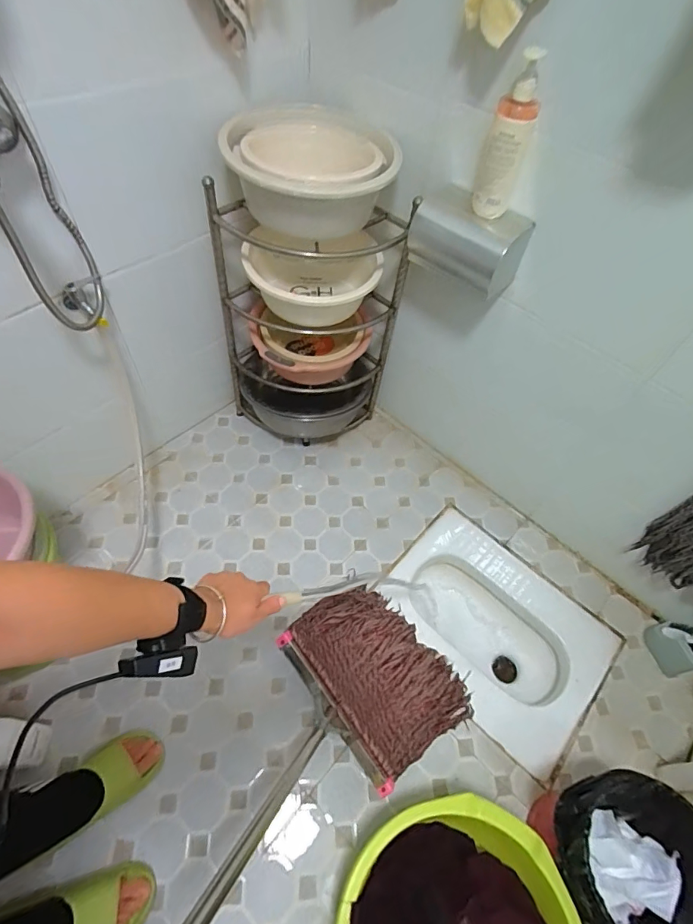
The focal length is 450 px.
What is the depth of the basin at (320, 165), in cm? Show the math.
Opposite edges: (220, 153), (401, 153)
True size ≈ 36.6 cm
Apparent size = 401 - 220 = 181 px
Distance = focal length * true size / apparent size = 450 * 36.6 / 181 = 91.0 cm
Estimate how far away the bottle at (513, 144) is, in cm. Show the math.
Opposite edges: (538, 47), (481, 218)
True size ≈ 30.6 cm
Apparent size = sqrt((538 - 481)^2 + (218 - 47)^2) = 180 px
Distance = focal length * true size / apparent size = 450 * 30.6 / 180 = 76.5 cm
